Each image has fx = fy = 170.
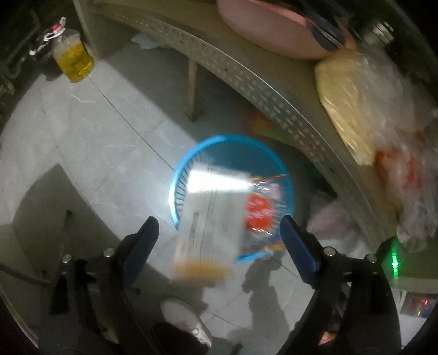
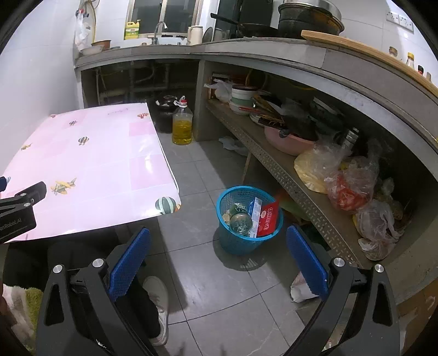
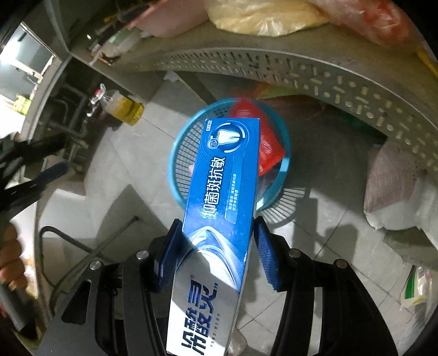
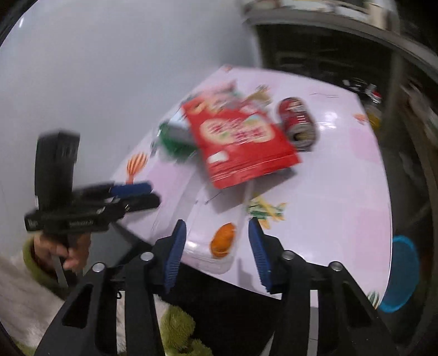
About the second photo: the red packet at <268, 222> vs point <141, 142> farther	red packet at <268, 222>
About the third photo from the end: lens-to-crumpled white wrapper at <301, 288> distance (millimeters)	494
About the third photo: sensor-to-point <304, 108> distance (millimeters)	442
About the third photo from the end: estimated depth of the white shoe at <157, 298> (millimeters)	452
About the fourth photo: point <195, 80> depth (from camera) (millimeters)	627
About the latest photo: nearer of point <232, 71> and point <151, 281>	point <151, 281>
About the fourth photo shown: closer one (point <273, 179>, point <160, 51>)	point <273, 179>
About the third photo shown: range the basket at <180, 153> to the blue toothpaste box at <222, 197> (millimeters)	296
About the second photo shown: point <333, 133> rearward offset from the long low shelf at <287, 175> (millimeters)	128
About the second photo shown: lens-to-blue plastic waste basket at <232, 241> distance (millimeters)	565
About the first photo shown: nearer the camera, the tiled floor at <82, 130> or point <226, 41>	point <226, 41>
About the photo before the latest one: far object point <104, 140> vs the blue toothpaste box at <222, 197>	point <104, 140>
